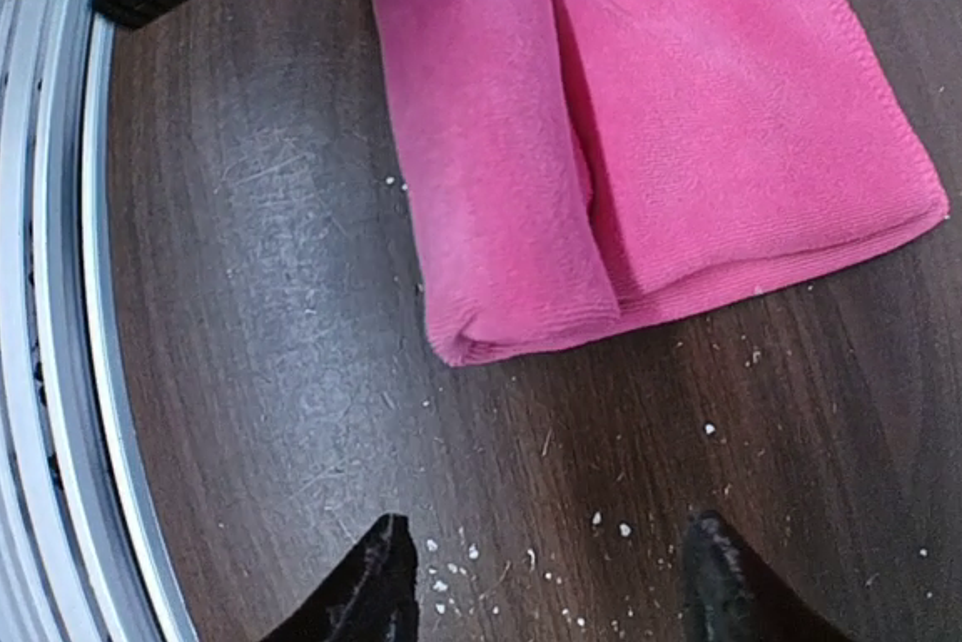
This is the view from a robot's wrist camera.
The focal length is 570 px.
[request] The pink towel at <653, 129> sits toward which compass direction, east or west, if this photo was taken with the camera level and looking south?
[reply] west
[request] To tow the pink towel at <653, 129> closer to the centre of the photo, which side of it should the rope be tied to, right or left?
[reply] left
